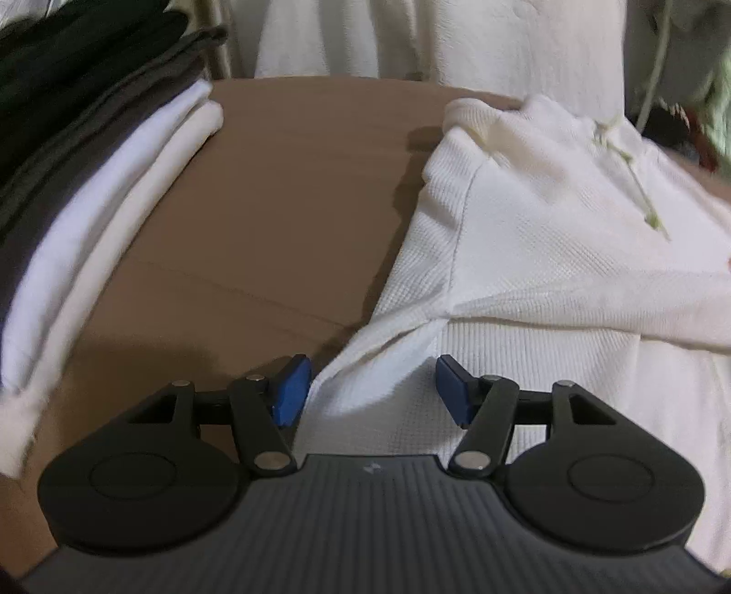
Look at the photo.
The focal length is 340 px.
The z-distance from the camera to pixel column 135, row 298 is 20.0 centimeters.
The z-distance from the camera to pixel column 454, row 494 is 5.5 centimeters.
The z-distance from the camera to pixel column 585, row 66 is 48.3 centimeters.
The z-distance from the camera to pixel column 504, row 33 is 47.8 centimeters.
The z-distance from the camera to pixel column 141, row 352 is 17.6 centimeters.
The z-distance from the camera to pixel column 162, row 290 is 20.3 centimeters.
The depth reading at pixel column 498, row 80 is 54.7 centimeters.
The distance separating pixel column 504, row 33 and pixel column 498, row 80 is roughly 10.8 centimeters.
